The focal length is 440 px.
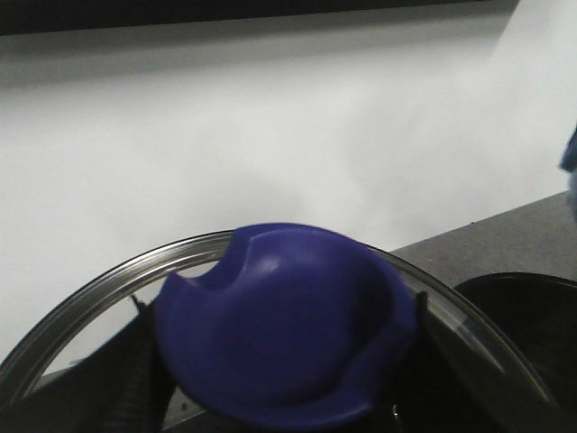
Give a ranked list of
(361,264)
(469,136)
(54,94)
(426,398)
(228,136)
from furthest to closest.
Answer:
(469,136) > (228,136) > (54,94) > (361,264) > (426,398)

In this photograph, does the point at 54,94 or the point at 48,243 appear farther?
the point at 48,243

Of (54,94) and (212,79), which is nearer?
(54,94)

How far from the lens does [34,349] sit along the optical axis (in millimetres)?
153

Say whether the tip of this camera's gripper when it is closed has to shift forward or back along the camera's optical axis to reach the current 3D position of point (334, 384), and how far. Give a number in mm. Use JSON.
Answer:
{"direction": "back", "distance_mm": 20}

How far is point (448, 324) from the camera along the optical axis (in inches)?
3.74

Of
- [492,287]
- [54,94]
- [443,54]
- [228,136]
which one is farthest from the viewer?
[443,54]

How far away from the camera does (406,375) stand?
101 mm

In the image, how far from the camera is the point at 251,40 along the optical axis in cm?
34.7

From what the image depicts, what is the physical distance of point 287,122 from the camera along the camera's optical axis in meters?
0.400

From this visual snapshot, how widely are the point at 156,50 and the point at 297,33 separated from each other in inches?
4.52

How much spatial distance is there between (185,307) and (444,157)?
0.473m

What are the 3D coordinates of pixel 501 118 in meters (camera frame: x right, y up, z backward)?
(0.253, 0.095, -0.533)

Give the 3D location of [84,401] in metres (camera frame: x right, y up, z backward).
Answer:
(-0.034, -0.034, -0.075)

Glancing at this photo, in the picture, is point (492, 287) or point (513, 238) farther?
point (513, 238)

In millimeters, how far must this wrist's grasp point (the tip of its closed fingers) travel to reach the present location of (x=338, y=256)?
22

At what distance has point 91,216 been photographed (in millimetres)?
353

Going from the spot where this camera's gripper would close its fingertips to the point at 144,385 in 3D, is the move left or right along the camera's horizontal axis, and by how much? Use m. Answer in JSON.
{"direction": "left", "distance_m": 0.030}

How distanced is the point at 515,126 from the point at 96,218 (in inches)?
19.13

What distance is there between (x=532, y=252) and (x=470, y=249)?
0.251ft

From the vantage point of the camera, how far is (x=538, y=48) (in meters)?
0.502

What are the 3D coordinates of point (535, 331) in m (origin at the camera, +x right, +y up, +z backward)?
(0.190, -0.103, -0.347)

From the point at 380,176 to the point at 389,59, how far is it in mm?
127

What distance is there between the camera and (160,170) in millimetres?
364

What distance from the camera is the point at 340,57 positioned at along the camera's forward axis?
1.289ft

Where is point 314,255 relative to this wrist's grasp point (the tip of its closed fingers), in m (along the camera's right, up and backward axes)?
(0.007, 0.018, -0.002)

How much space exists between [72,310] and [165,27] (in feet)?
0.726
